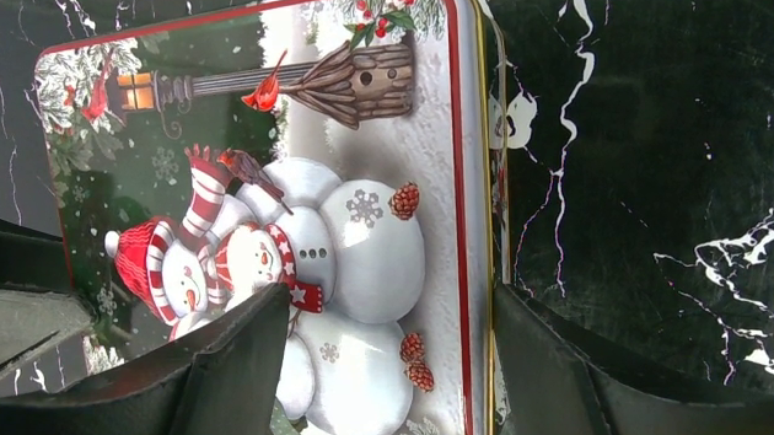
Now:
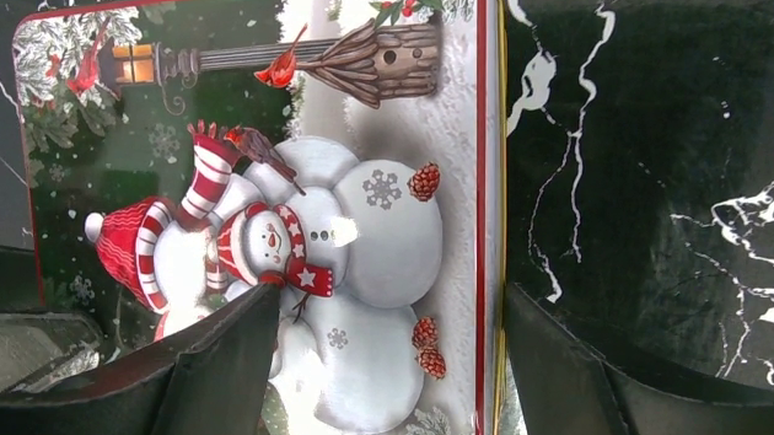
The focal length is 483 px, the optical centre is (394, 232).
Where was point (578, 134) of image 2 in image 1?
[560, 173]
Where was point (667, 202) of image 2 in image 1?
[650, 241]
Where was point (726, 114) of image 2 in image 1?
[709, 156]
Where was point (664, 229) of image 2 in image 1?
[647, 268]
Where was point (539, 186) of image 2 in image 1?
[523, 222]
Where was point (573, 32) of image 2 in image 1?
[553, 73]
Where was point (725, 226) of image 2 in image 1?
[709, 267]
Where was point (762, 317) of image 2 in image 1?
[747, 358]
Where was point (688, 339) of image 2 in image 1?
hidden
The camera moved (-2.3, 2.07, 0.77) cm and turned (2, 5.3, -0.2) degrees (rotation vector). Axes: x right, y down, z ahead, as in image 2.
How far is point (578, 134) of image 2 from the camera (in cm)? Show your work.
In image 1: (560, 173)
Lens distortion: small
Without the rotation = (560, 173) rotated by (-2, -5.3, 0.2) degrees = (511, 192)
Parallax in x = 511 - 578 = -67 px
Pixels from centre = 511 - 394 = 117 px
Depth = (focal length * move right - pixels from centre * move ahead) / parallax = (483 * (-2.3) - 117 * 0.77) / (-67) = (-1110.9 - 90.09) / (-67) = -1200.99 / (-67) = 17.9 cm
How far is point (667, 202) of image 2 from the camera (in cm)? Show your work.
In image 1: (650, 241)
Lens distortion: small
Without the rotation = (650, 241) rotated by (-2, -5.3, 0.2) degrees = (596, 258)
Parallax in x = 596 - 667 = -71 px
Pixels from centre = 596 - 394 = 202 px
Depth = (focal length * move right - pixels from centre * move ahead) / parallax = (483 * (-2.3) - 202 * 0.77) / (-71) = (-1110.9 - 155.54) / (-71) = -1266.44 / (-71) = 17.8 cm
